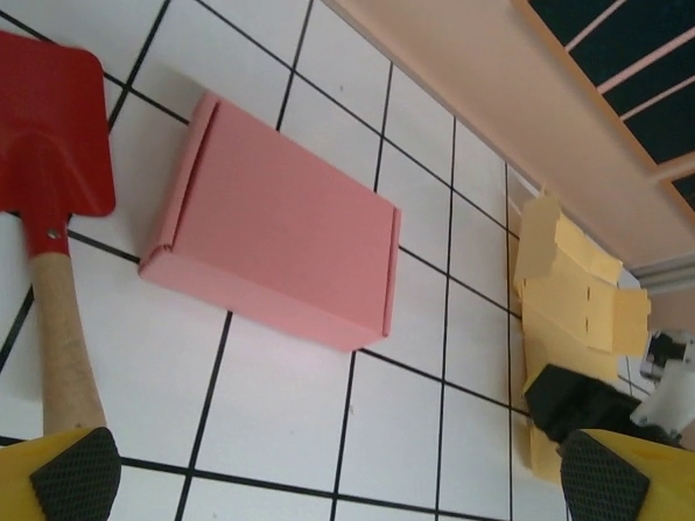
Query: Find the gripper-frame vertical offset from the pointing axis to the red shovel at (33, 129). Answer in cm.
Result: up 4.0cm
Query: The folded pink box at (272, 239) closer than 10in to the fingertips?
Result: yep
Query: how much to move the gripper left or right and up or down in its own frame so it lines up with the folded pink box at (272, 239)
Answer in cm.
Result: left 3.7cm; down 2.2cm
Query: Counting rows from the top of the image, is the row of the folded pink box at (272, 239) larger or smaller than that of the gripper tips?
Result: smaller
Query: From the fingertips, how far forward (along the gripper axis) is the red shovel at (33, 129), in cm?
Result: about 16.2cm
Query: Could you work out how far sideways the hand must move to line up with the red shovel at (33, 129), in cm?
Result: left 14.8cm
